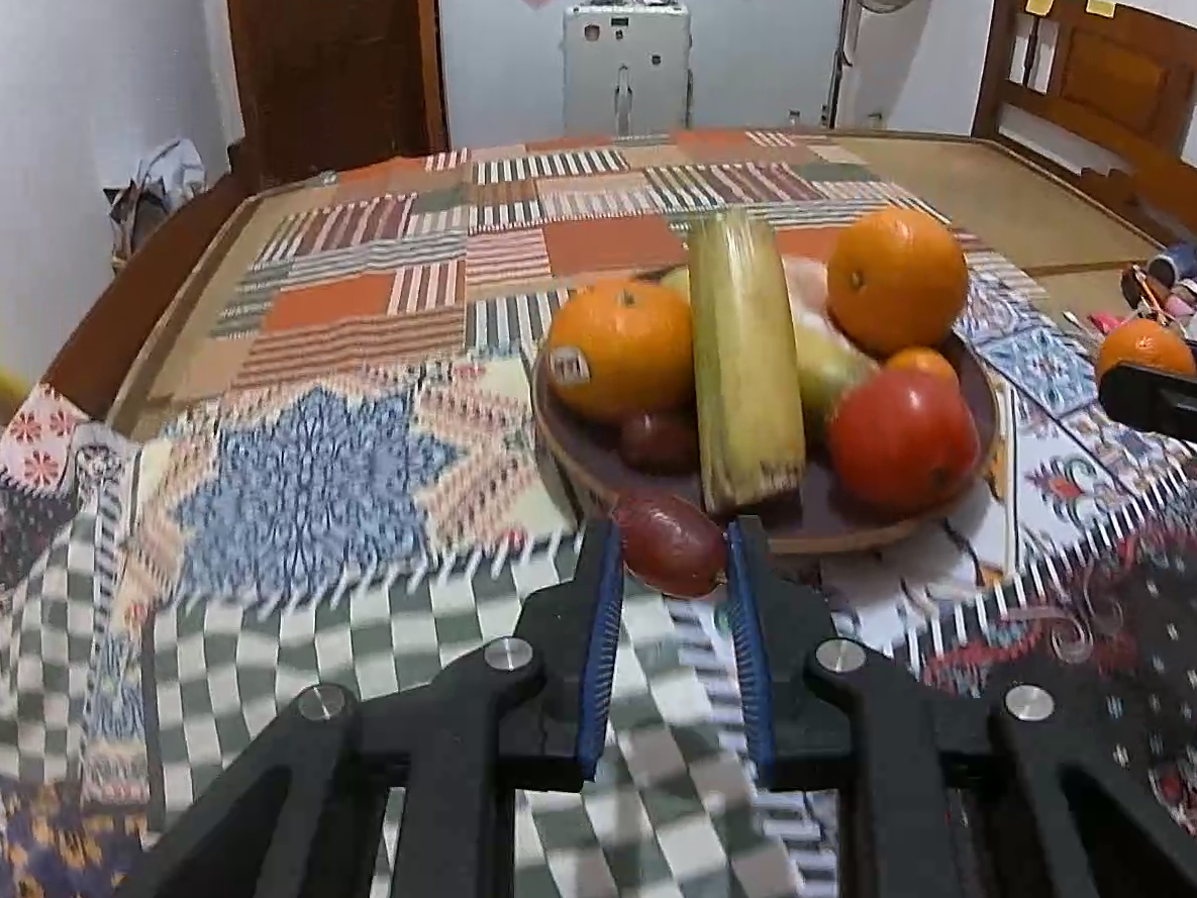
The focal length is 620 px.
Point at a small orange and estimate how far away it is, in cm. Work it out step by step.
Position in the image: (617, 355)
Edges: (614, 280), (620, 421)
Size in pixels = √((620 − 614)² + (421 − 280)²) = 141 px
Actual size ≈ 5.4 cm
Depth = focal length × actual size ÷ size in pixels = 620 × 5.4 ÷ 141 = 23.7 cm
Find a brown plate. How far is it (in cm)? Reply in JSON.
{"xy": [819, 519], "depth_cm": 20.2}
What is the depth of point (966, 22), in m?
1.512
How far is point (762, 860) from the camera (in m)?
0.123
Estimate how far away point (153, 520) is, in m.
0.198
